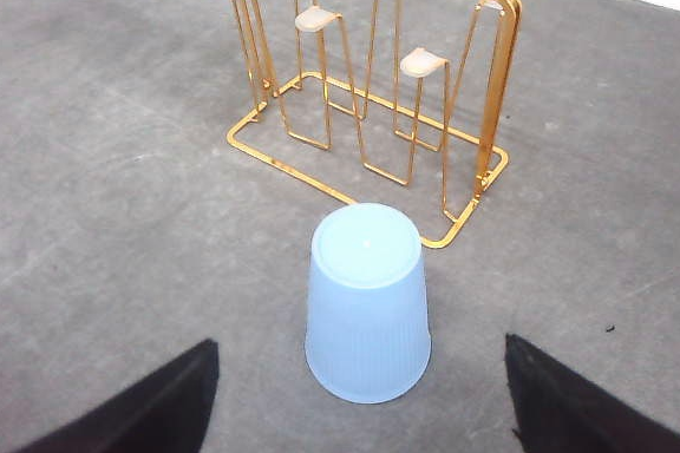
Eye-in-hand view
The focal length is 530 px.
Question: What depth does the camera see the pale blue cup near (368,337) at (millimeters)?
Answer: ~281mm.

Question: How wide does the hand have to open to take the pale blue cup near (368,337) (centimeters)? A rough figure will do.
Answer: ~6cm.

